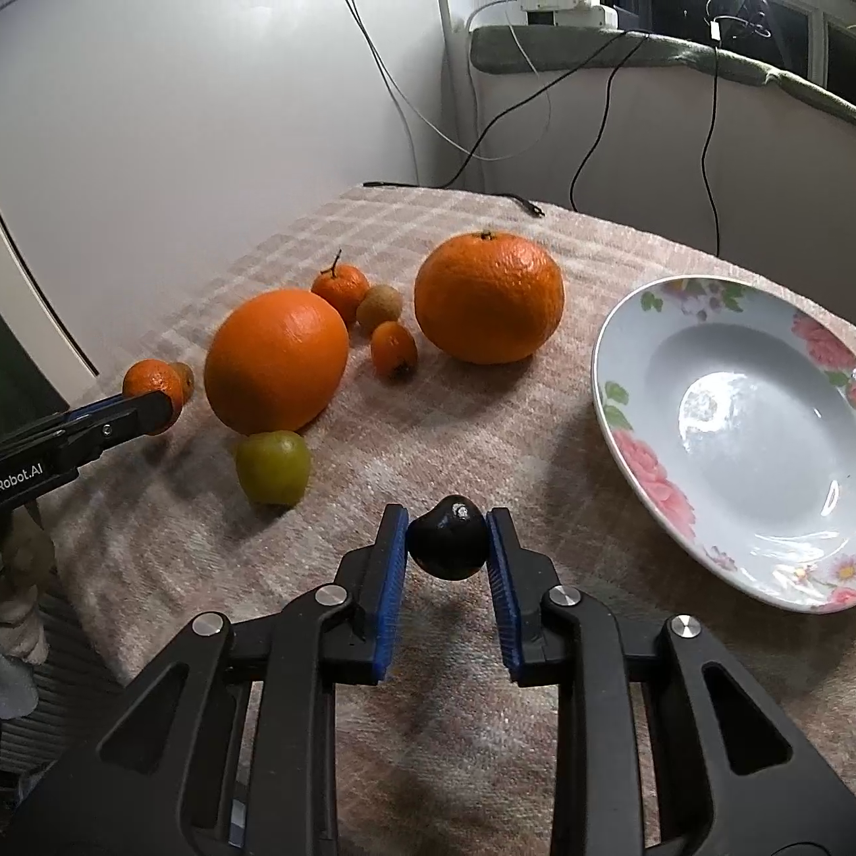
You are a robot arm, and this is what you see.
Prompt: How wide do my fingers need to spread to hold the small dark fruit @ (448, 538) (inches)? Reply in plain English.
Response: The small dark fruit @ (448, 538) measures 0.9 in across.

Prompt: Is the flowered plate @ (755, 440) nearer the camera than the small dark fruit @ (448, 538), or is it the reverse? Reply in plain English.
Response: Weighing the flowered plate @ (755, 440) against the small dark fruit @ (448, 538) for camera distance, the nearer is the small dark fruit.

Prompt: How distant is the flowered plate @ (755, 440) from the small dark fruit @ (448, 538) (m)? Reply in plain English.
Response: From the small dark fruit @ (448, 538) to the flowered plate @ (755, 440) it is 0.149 m.

